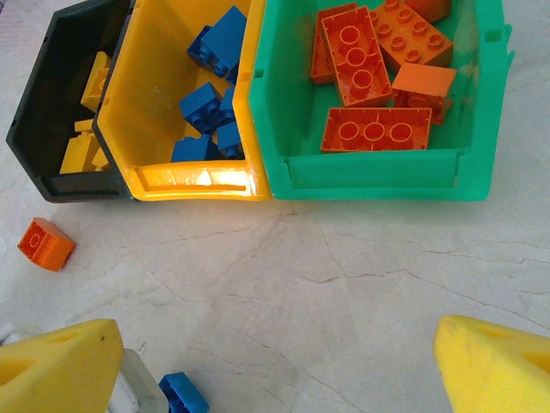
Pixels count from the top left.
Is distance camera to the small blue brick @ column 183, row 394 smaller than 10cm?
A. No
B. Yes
A. No
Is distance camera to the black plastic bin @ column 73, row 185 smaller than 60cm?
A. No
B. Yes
B. Yes
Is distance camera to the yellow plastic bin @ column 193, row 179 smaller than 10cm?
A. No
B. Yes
A. No
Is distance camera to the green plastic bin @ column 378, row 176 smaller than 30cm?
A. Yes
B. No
A. Yes
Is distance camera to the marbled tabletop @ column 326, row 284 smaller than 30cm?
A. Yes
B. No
A. Yes
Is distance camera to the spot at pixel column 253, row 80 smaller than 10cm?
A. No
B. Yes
A. No
